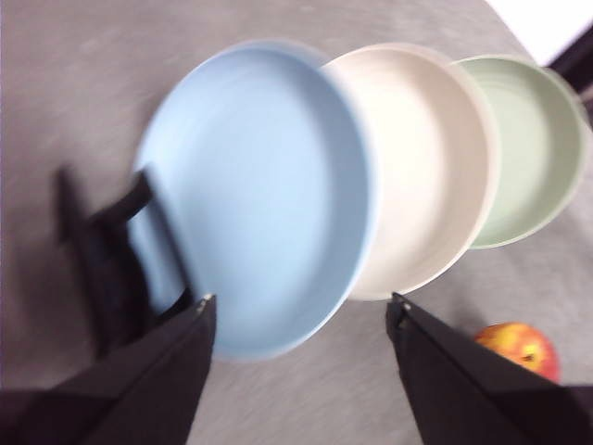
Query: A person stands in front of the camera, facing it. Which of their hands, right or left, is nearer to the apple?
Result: left
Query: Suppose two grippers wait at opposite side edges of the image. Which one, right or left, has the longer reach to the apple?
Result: left
